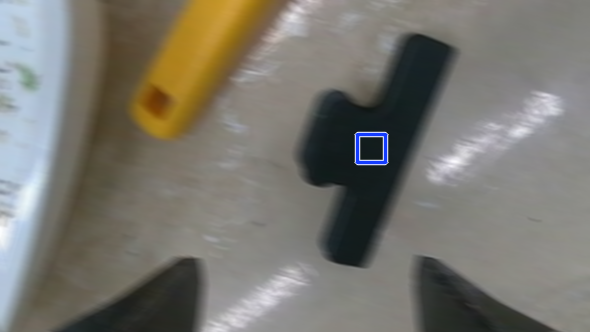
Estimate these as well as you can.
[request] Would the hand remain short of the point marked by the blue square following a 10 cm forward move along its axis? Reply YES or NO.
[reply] NO
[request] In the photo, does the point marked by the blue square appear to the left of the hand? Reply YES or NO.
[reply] NO
